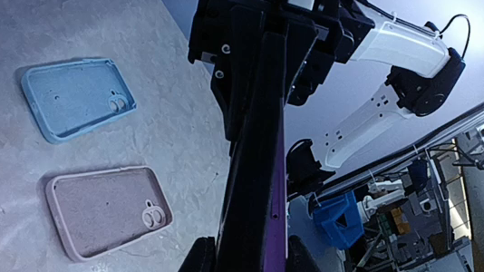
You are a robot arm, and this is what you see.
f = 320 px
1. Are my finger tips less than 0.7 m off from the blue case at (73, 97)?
yes
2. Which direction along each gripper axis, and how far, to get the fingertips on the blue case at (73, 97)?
0.177 m to the left, 0.052 m down, 0.208 m forward
